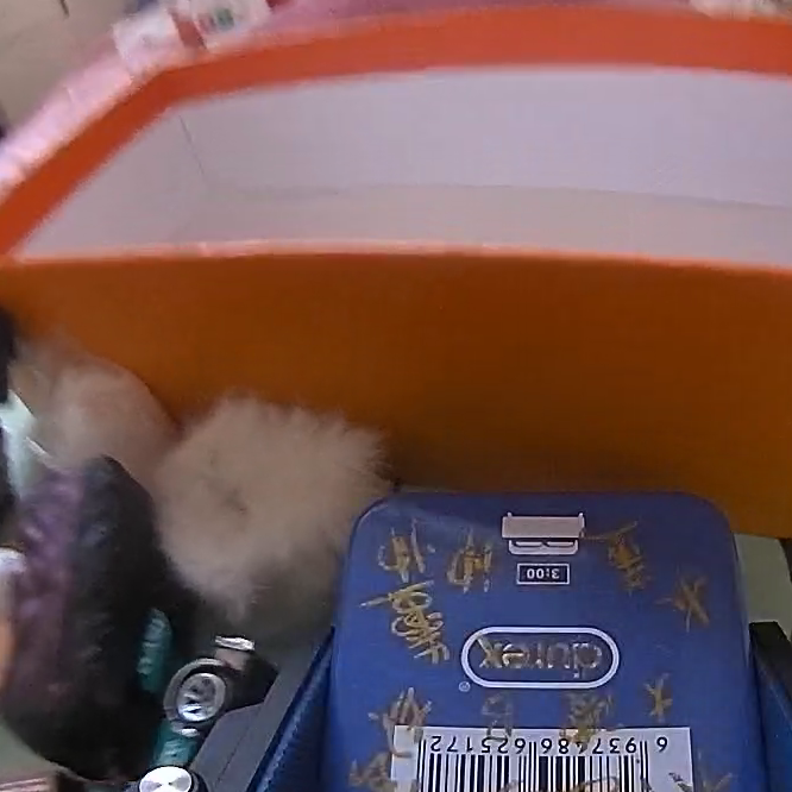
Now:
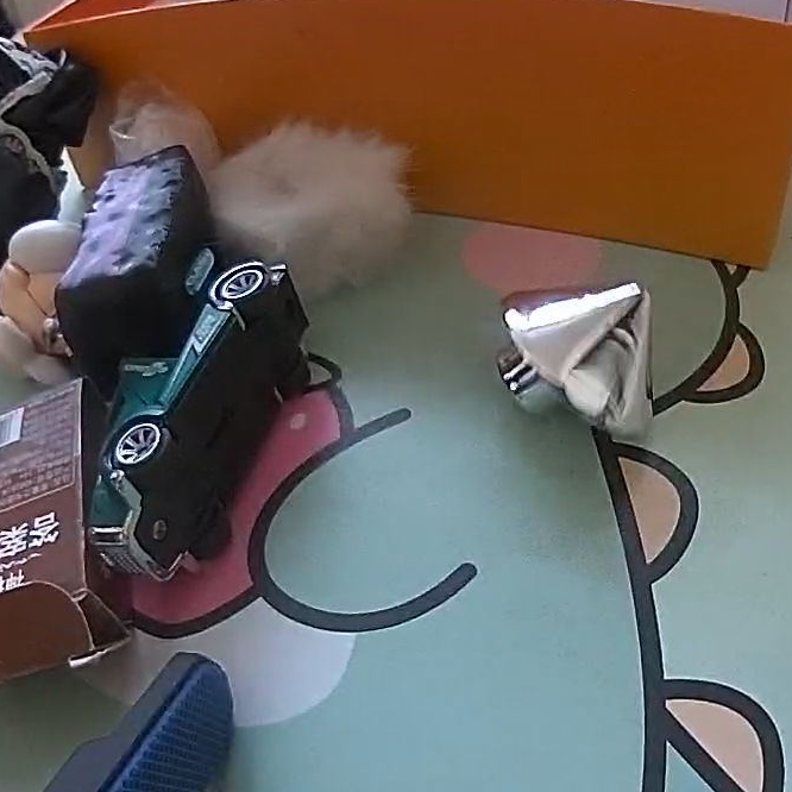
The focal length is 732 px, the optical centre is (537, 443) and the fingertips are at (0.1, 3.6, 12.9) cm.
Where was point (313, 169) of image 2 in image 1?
[267, 479]
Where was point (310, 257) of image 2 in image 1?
[280, 610]
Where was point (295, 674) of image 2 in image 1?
out of view
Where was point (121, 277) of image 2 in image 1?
[59, 702]
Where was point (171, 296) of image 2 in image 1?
[122, 710]
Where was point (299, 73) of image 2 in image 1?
[235, 328]
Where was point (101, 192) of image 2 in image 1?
[26, 530]
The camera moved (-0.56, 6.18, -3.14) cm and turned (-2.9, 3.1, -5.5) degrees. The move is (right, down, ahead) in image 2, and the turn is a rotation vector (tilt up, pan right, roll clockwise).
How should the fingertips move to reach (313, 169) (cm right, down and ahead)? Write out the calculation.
Same point in image 1: (267, 479)
Lens distortion: too large to triangulate
Estimated depth: about 16.4 cm
Right of the camera: about -5.5 cm
Down from the camera: about -6.7 cm
Offset = (right, down, depth) - fingertips = (-5.5, -6.7, 16.4) - (0.1, 3.6, 12.9) = (-5.6, -10.3, 3.5) cm
Between the fingers? no
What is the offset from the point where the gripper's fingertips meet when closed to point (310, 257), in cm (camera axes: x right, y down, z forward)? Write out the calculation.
Same point in image 1: (280, 610)
Lens distortion: large, but it has little effect on this depth
With the camera's turn undone = (280, 610) rotated by (2.9, -3.1, 5.5) degrees = (224, 547)
Shift in y = 547 - 257 = 290 px
Pixels from centre = 547 - 443 = 104 px
Depth = (focal length * move down - pixels from centre * move ahead) / shift = (732 * 6.18 - 104 * (-3.14)) / 290 = (4523.76 - (-326.56)) / 290 = 4850.32 / 290 = 16.7 cm
Right of the camera: about -5.5 cm
Down from the camera: about -4.5 cm
Offset = (right, down, depth) - fingertips = (-5.5, -4.5, 16.7) - (0.1, 3.6, 12.9) = (-5.6, -8.1, 3.8) cm
Between the fingers? no
